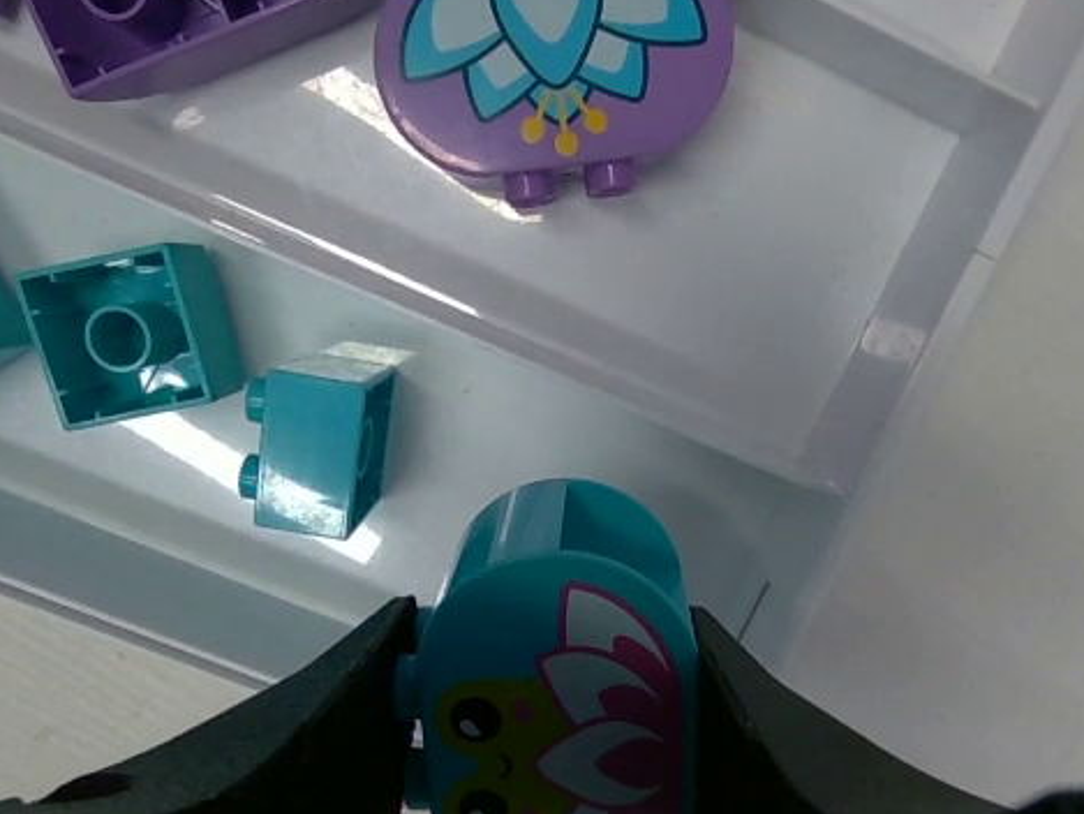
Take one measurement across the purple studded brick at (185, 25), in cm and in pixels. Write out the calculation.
Real size ≈ 5.5 cm
Edge pixels: (35, 25), (343, 25)
Apparent size = 343 − 35 = 308 px
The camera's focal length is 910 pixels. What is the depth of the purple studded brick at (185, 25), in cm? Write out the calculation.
Depth = focal length × real size ÷ apparent size = 910 × 5.5 ÷ 308 = 16.2 cm
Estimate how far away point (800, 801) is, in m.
0.071
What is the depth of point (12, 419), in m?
0.205
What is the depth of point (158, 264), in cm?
18.1
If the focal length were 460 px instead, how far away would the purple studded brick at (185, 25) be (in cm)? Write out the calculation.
Depth = focal length × real size ÷ apparent size = 460 × 5.5 ÷ 308 = 8.2 cm
